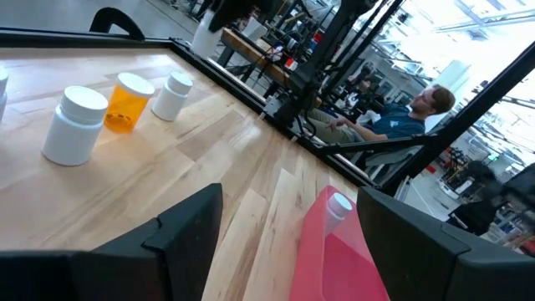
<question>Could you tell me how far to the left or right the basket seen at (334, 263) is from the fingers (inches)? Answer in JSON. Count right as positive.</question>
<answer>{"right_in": 3.5}</answer>
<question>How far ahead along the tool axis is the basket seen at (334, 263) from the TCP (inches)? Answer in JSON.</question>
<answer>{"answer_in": 9.0}</answer>
